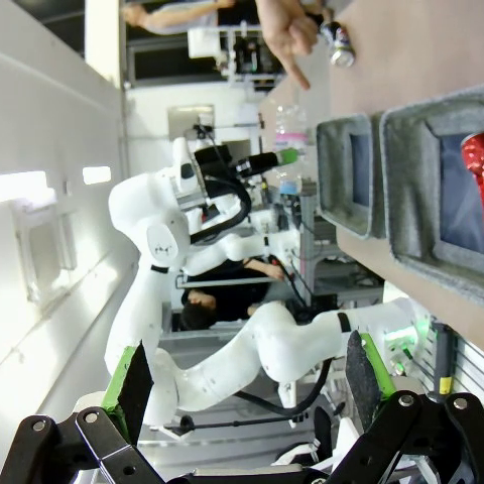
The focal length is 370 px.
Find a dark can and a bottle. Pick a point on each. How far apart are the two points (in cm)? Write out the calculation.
Dark can: pixel (341, 52), depth ≈ 69.9 cm
Bottle: pixel (291, 116), depth ≈ 64.2 cm
Difference in the image plane ≈ 22.8 cm
Depth difference = 69.9 − 64.2 = 5.7 cm
Straight-line distance = √(difference in the image plane² + depth difference²) = √(22.8² + 5.7²) = 23.5 cm
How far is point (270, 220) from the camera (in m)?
2.48
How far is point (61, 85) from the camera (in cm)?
333.1
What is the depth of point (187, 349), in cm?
510.8
